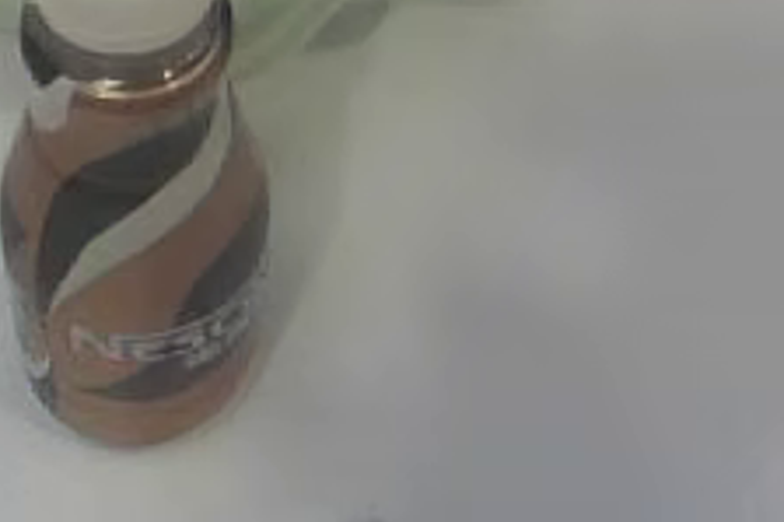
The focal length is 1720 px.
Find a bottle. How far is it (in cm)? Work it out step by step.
Location: (131, 208)
Endpoints: (12, 145), (253, 145)
Apparent span = 253 − 12 = 241 px
Real span ≈ 4.6 cm
Depth = focal length × real span / apparent span = 1720 × 4.6 / 241 = 32.8 cm
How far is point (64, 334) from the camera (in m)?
0.356
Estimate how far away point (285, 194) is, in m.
0.442
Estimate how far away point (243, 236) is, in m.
0.341
